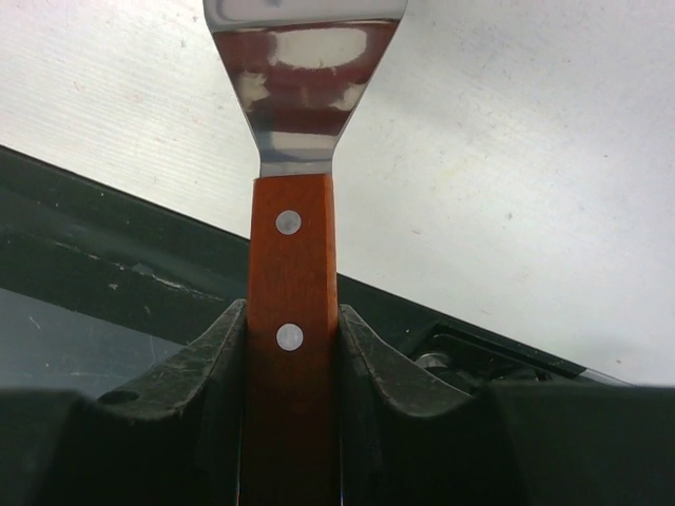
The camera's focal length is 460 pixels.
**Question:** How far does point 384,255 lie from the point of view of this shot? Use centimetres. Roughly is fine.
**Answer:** 32 centimetres.

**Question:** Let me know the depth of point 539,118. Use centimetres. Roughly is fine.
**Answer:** I'd say 25 centimetres.

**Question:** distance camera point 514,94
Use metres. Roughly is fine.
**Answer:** Its depth is about 0.24 metres.

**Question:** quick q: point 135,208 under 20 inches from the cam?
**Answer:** yes

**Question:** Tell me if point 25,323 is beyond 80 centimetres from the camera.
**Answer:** no

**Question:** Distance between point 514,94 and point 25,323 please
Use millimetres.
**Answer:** It comes to 400 millimetres.

